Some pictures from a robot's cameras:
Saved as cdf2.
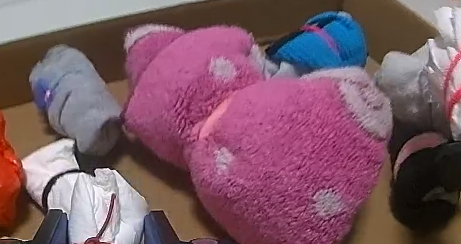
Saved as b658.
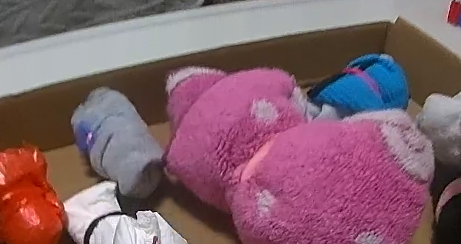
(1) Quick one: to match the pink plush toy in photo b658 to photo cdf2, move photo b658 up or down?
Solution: up
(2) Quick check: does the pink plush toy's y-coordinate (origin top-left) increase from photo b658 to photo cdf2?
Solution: no
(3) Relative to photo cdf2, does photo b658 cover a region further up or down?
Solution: up
